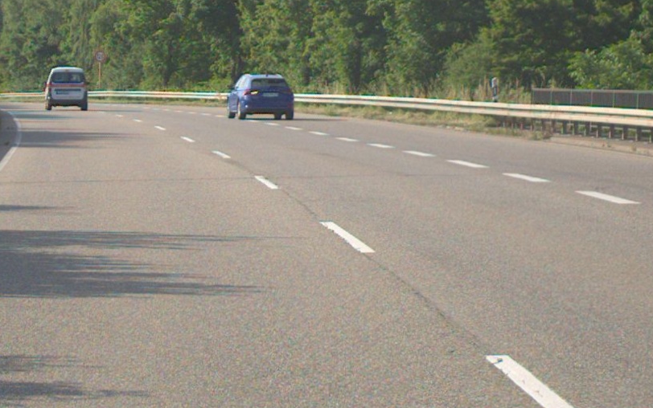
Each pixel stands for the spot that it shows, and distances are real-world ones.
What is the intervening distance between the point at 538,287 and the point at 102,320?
3.66 m

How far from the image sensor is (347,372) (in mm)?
13866

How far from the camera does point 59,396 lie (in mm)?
12688

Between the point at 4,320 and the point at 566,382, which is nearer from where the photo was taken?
the point at 566,382

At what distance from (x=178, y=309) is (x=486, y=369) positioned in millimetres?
3765

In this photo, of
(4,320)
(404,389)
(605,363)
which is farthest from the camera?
(4,320)

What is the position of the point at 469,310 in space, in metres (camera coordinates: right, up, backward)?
(0.89, -0.66, -17.32)

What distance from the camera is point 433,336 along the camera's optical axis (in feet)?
51.2

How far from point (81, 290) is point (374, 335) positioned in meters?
3.83

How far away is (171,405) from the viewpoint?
12.4m

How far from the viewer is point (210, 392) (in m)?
12.9

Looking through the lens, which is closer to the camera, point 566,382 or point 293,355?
point 566,382

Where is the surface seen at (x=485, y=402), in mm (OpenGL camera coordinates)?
(719, -895, -12615)

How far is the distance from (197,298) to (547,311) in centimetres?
231

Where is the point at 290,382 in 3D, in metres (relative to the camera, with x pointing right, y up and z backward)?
(-0.17, -0.86, -13.41)

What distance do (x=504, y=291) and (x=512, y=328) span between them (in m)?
2.89

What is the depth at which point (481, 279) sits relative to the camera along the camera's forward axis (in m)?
19.7

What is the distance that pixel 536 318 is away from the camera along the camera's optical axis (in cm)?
1659

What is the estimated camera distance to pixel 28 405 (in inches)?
487

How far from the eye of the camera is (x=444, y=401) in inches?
495

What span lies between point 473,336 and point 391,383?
216 centimetres

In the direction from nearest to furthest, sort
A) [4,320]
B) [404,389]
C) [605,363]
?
[404,389]
[605,363]
[4,320]
